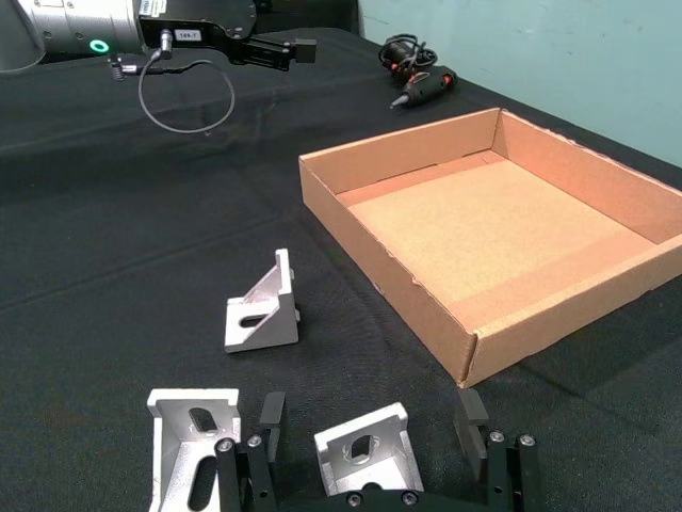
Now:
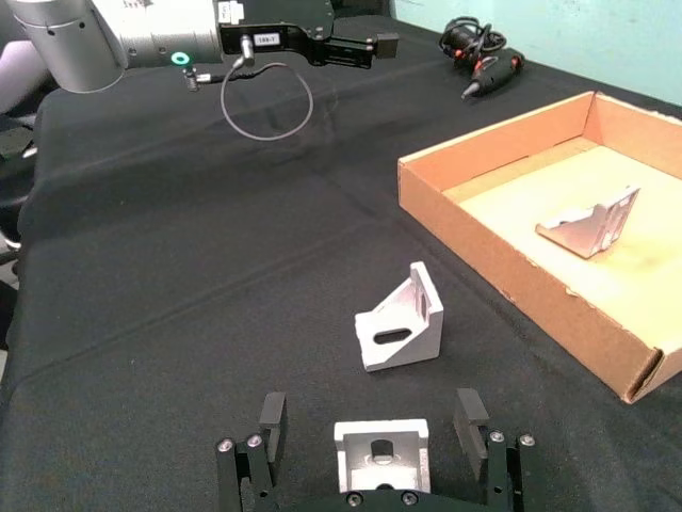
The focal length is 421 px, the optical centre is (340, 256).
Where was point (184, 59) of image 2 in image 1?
[104, 47]
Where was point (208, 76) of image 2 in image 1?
[134, 67]
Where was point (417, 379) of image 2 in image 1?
[273, 361]
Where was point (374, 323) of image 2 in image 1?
[244, 308]
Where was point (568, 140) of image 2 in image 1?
[478, 152]
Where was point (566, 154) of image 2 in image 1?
[472, 164]
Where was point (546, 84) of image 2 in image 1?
[471, 101]
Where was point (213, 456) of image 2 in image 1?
[54, 426]
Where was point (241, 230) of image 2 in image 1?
[145, 217]
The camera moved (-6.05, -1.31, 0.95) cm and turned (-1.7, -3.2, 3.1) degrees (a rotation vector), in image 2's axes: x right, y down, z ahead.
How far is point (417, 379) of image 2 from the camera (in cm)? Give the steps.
Same point in image 1: (273, 361)
Lens distortion: small
Without the rotation = (273, 361) rotated by (1.7, 3.2, -3.1) degrees = (303, 350)
Shift in x = 303 - 417 = -114 px
Pixels from centre = 303 - 340 = -37 px
Depth = (focal length * move right - pixels from centre * move ahead) / shift = (421 * (-6.05) - (-37) * 0.95) / (-114) = (-2547.05 - (-35.15)) / (-114) = -2511.9 / (-114) = 22.0 cm
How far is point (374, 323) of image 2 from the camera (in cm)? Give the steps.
Same point in image 1: (244, 308)
Lens distortion: small
Without the rotation = (244, 308) rotated by (1.7, 3.2, -3.1) degrees = (271, 299)
Shift in x = 271 - 374 = -103 px
Pixels from centre = 271 - 340 = -69 px
Depth = (focal length * move right - pixels from centre * move ahead) / shift = (421 * (-6.05) - (-69) * 0.95) / (-103) = (-2547.05 - (-65.55)) / (-103) = -2481.5 / (-103) = 24.1 cm
